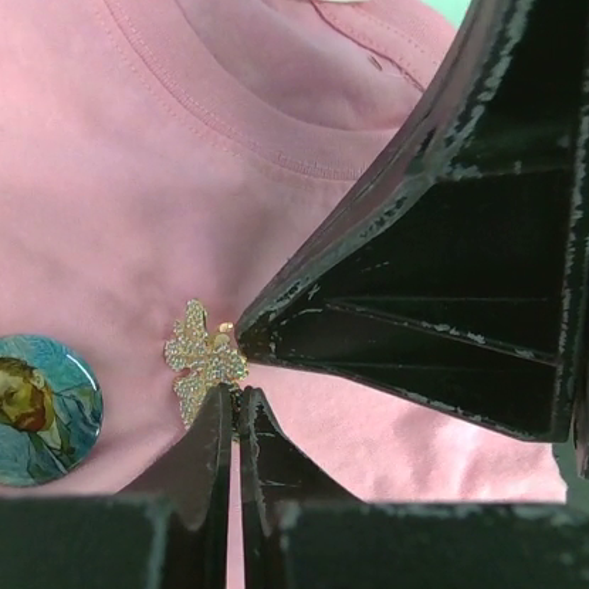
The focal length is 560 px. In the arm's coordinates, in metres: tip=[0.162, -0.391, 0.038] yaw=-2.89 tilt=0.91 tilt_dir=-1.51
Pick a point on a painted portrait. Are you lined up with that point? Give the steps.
Painted portrait: at (24, 409)
Going straight down, the gripper lands at: (220, 394)
Error right in the image ~ -0.057 m
Error up in the image ~ -0.003 m
Image right, in the arm's axes = (cos(yaw), sin(yaw)) = (cos(-2.89), sin(-2.89)) = (-0.969, -0.249)
Image up, in the arm's axes = (-sin(yaw), cos(yaw)) = (0.249, -0.969)
Move = error right * image right + error up * image up = -0.057 * (-0.969, -0.249) + (-0.003) * (0.249, -0.969) = (0.054, 0.017) m
New position = tip + move = (0.162, -0.391) + (0.054, 0.017) = (0.216, -0.374) m
Distance to move = sqrt(0.054**2 + 0.017**2) = 0.057 m
Lined up (within 0.02 m)? 0.057 >= 0.02, so no
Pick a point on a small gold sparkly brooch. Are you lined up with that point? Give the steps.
Small gold sparkly brooch: at (205, 362)
Going straight down, the gripper lands at: (220, 394)
Error right in the image ~ -0.006 m
Error up in the image ~ 0.010 m
Image right, in the arm's axes = (cos(yaw), sin(yaw)) = (cos(-2.89), sin(-2.89)) = (-0.969, -0.249)
Image up, in the arm's axes = (-sin(yaw), cos(yaw)) = (0.249, -0.969)
Move = error right * image right + error up * image up = -0.006 * (-0.969, -0.249) + 0.010 * (0.249, -0.969) = (0.008, -0.008) m
New position = tip + move = (0.162, -0.391) + (0.008, -0.008) = (0.170, -0.399) m
Distance to move = sqrt(0.008**2 + (-0.008)**2) = 0.011 m
Lined up (within 0.02 m)? 0.011 < 0.02, so yes
